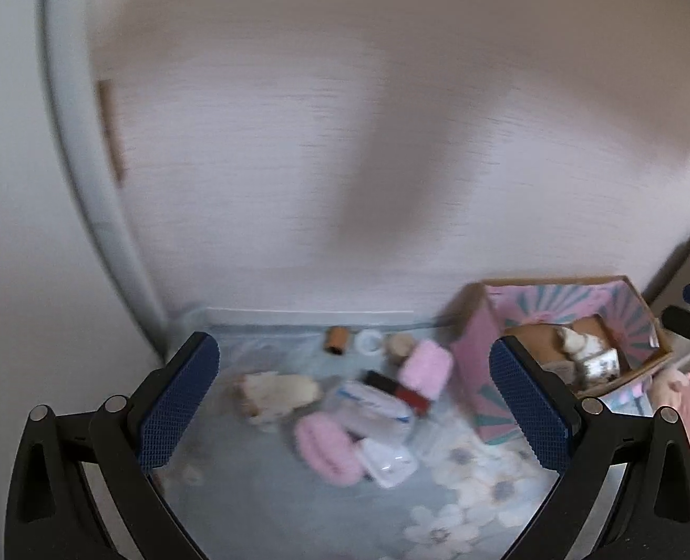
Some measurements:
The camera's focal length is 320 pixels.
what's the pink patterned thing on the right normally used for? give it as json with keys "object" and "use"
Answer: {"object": "cardboard box", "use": "storing or carrying things"}
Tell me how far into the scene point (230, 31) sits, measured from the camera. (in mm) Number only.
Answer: 170
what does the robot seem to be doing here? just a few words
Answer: sorting small items into a box
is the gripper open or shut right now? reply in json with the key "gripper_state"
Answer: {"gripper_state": "open"}
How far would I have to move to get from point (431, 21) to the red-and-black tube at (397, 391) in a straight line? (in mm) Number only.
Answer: 375
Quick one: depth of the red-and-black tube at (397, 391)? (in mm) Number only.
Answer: 366
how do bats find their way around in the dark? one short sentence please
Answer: most bats use echolocation, making high-pitched sounds and listening for the echoes.
